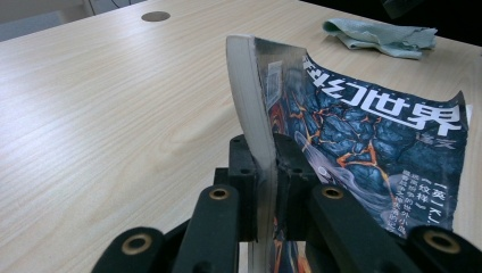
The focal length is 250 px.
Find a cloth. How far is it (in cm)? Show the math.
Location: (399, 41)
Edge pixels: (329, 33), (434, 44)
Apparent span = sqrt((434 - 329)^2 + (44 - 33)^2) = 106 px
Real span: about 14.9 cm
Depth = focal length * real span / apparent span = 250 * 14.9 / 106 = 35.1 cm
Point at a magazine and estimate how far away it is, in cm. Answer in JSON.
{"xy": [379, 137], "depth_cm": 22.5}
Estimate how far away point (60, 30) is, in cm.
38.2
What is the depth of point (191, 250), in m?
0.048
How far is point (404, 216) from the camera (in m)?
0.172
